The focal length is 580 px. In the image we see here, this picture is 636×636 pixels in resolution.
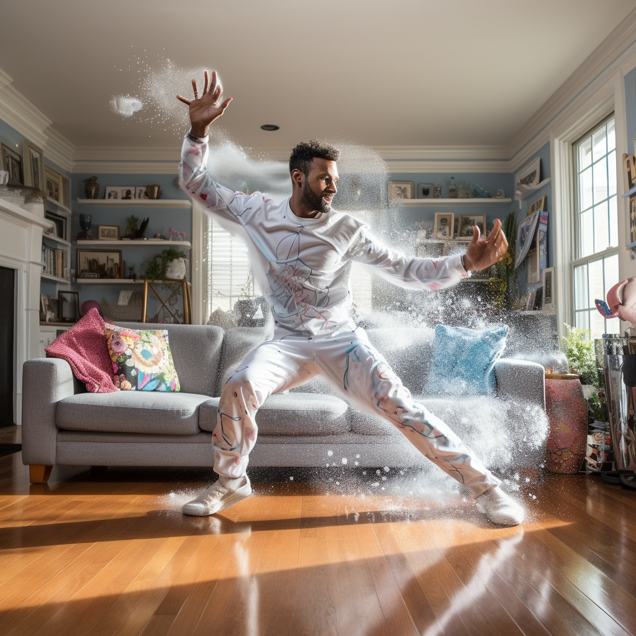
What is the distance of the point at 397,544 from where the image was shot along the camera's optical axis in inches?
70.7

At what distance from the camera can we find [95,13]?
3.80 metres

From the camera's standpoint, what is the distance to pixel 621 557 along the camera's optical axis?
1671 mm

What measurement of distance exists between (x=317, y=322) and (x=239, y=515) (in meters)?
0.76

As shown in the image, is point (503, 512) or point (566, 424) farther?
point (566, 424)

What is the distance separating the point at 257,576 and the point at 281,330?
0.88m

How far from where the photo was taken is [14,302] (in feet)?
16.6

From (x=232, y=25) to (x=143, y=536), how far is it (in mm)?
3396

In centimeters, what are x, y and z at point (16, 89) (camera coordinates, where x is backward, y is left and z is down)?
(-485, 250, -190)

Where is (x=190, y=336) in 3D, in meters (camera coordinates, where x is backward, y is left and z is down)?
(-3.35, 0.73, 0.11)

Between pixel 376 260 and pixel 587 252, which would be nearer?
pixel 376 260

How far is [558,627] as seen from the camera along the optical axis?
123 cm

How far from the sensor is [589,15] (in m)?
3.80

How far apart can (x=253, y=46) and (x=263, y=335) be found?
2.22 meters

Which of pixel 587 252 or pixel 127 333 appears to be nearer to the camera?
pixel 127 333

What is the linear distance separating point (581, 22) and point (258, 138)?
10.3ft

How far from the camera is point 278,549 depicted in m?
1.74

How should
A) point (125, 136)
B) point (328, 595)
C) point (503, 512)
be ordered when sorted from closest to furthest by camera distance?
point (328, 595), point (503, 512), point (125, 136)

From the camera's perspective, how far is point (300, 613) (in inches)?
51.1

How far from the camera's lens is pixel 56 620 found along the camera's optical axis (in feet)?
4.13

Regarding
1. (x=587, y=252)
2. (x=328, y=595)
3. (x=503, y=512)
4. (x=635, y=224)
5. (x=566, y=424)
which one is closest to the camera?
(x=328, y=595)

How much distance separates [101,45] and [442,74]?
2.59 meters

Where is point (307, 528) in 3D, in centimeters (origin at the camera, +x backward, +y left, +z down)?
(-198, 4, 71)
